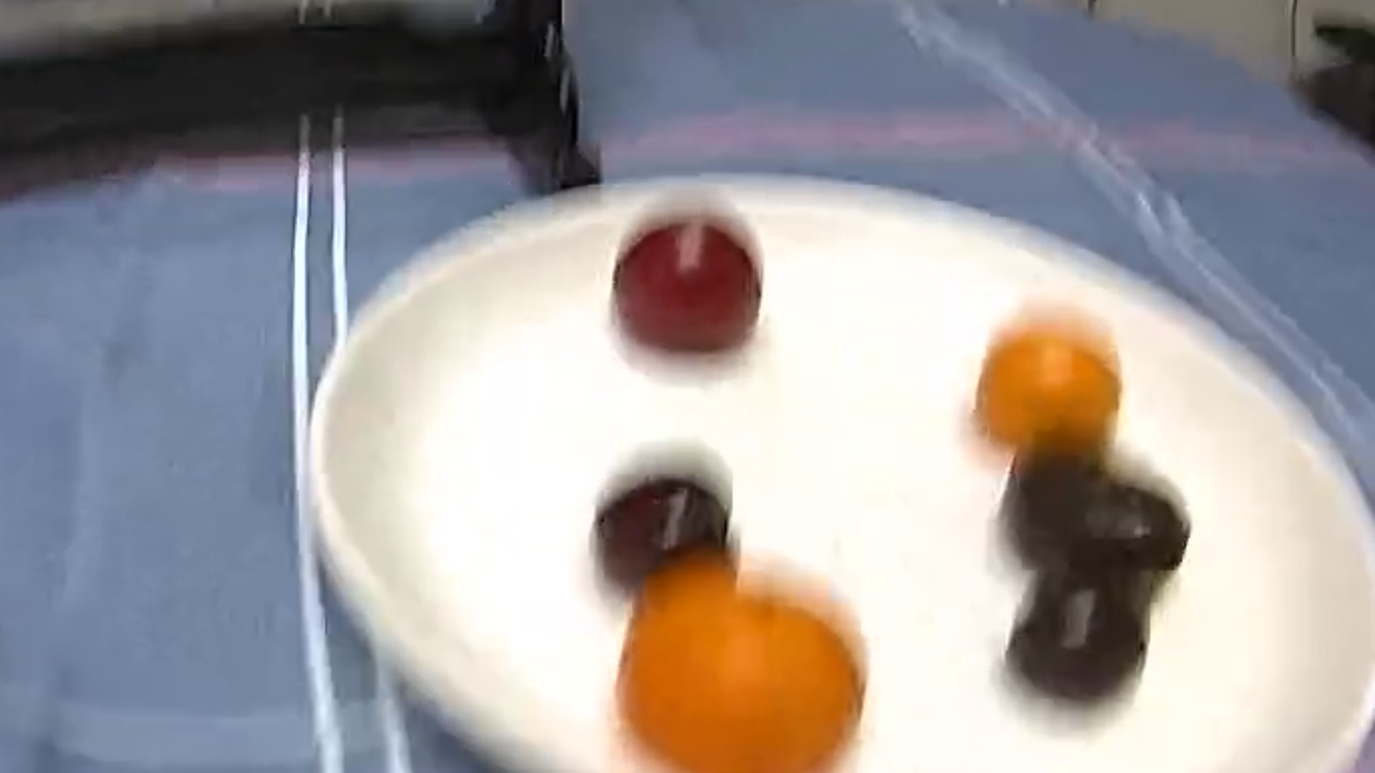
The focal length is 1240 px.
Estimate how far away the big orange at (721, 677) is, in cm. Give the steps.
Actual size ~ 4.3 cm
Opposite edges: (626, 641), (853, 727)
Size in the image = sqrt((853 - 626)**2 + (727 - 641)**2) = 243 px
Distance from the camera = focal length * actual size / size in the image = 1240 * 4.3 / 243 = 21.9 cm
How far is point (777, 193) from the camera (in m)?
0.368
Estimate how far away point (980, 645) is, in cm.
26.1
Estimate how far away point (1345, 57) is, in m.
1.115
